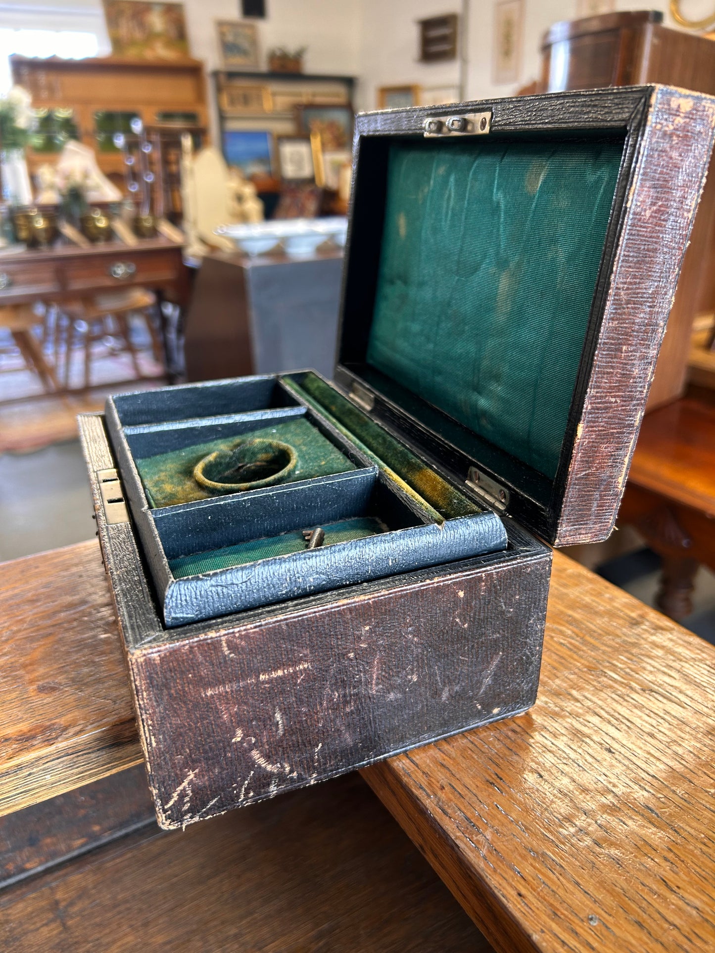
Q1. The metal clasp plate near (457, 125) — depth?
A1. 435mm.

Q2. How far does the spot at (563, 704) sit from the metal clasp plate near (457, 125)?
A2. 269mm.

Q3. From the camera, how far is the removable inner tray?
A3. 432mm.

Q4. Could you tell me how far apart the removable inner tray near (274, 520) and the spot at (584, 662) really are?
A4. 169mm.

Q5. Please compute the straight-line distance between the spot at (13, 627) and the spot at (551, 165).
A5. 338mm.

